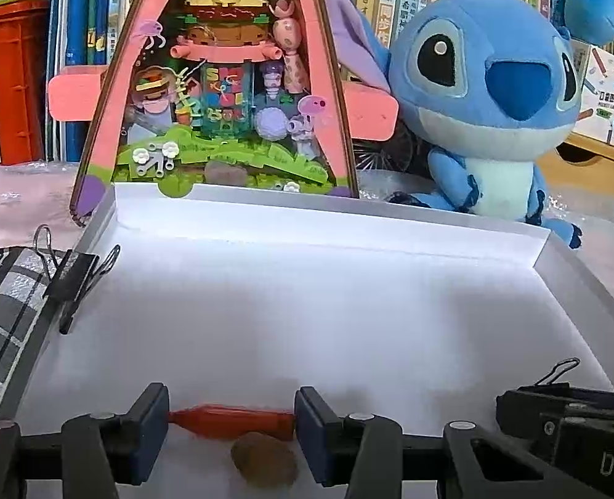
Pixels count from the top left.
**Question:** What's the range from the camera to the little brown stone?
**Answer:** About 14.4 cm from the camera.

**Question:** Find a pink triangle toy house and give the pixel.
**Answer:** (226, 76)

